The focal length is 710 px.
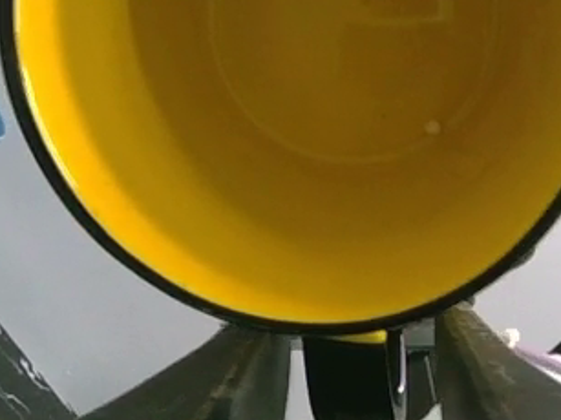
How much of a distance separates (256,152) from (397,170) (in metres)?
0.030

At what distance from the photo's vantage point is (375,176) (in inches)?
6.01

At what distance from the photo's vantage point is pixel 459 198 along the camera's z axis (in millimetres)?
128

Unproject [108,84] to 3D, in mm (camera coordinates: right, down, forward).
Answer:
(-28, -20, 121)

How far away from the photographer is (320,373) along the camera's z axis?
5.02 inches

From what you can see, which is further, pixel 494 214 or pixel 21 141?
pixel 21 141

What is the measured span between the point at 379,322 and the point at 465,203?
0.029 meters

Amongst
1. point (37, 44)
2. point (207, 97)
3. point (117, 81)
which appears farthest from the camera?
point (207, 97)

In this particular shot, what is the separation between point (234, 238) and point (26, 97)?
0.044 meters

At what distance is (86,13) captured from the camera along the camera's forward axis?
0.370 feet

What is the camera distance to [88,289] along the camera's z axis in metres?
0.792

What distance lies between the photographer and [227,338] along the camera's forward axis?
0.377 feet

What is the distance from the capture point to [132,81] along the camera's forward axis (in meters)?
0.127

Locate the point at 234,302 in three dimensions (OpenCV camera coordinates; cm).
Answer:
(-0.7, 1.5, 11.4)

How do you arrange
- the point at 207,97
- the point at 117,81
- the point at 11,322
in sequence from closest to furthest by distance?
the point at 117,81, the point at 207,97, the point at 11,322

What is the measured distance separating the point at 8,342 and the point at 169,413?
700 millimetres

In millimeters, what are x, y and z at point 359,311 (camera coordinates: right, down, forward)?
(13, 16, 113)

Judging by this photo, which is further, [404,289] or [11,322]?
[11,322]

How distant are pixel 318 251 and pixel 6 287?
2.305 feet

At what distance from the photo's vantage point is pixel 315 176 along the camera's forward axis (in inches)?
6.06

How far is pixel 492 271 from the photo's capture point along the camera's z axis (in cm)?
10.3
